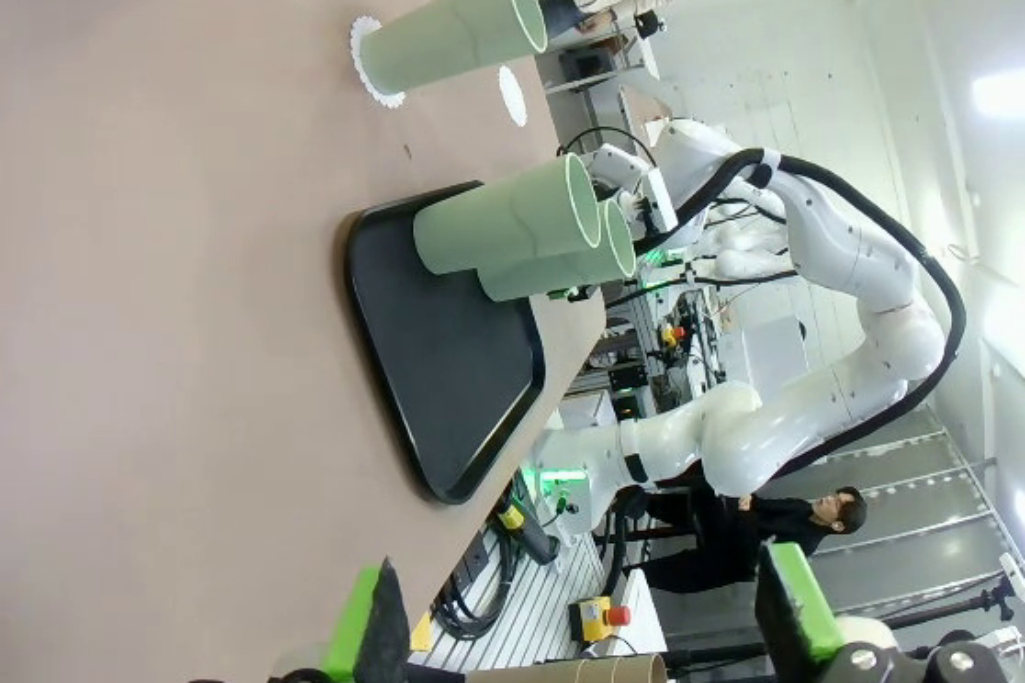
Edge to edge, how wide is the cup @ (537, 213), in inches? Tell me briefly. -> The span of the cup @ (537, 213) from edge to edge is 2.8 inches.
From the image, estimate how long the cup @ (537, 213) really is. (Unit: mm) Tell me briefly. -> Physically, the cup @ (537, 213) is about 170 millimetres in length.
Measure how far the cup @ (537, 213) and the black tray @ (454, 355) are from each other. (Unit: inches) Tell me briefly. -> The cup @ (537, 213) and the black tray @ (454, 355) sit about 6.6 inches from each other.
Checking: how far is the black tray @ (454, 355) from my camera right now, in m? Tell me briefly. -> The black tray @ (454, 355) lies at roughly 0.630 metres from the camera.
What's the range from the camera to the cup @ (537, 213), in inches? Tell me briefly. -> The z-distance from the camera to the cup @ (537, 213) is 21.7 inches.
